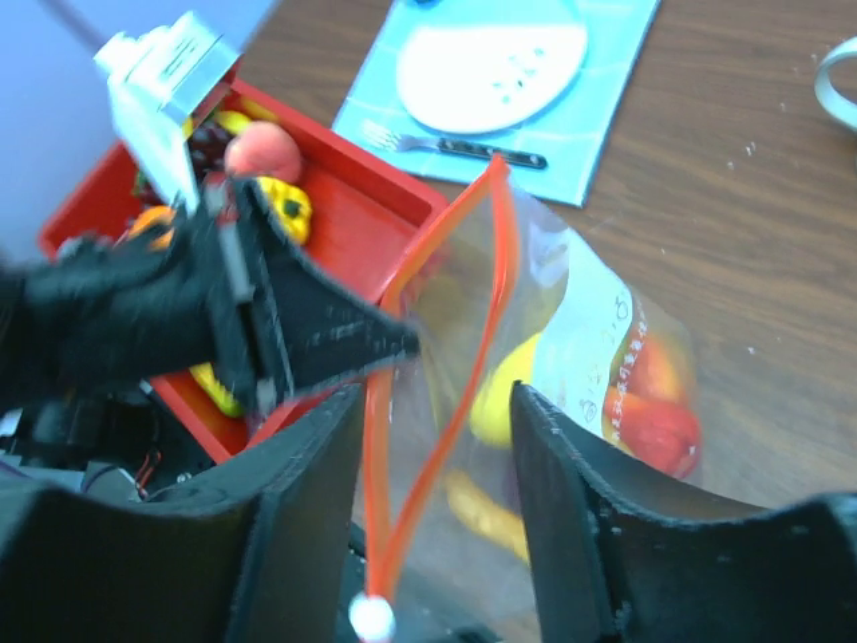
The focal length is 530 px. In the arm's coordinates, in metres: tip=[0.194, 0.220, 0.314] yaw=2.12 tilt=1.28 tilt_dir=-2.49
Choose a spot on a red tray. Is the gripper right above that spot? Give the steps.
Red tray: pixel (370, 208)
Spot straight below the gripper: (562, 489)
Offset right in the image ≈ -0.174 m
Offset up in the image ≈ 0.291 m
Image right, in the arm's axes = (cos(yaw), sin(yaw)) = (cos(2.12), sin(2.12)) = (-0.522, 0.853)
Image up, in the arm's axes = (-sin(yaw), cos(yaw)) = (-0.853, -0.522)
Move = offset right × image right + offset up × image up = -0.174 × (-0.522, 0.853) + 0.291 × (-0.853, -0.522) = (-0.157, -0.300) m
Target = tip + move = (0.194, 0.220) + (-0.157, -0.300) = (0.037, -0.080) m
Length of the move = √((-0.157)² + (-0.300)²) = 0.339 m
Lined up (within 0.02 m)? 0.339 ≥ 0.02, so no
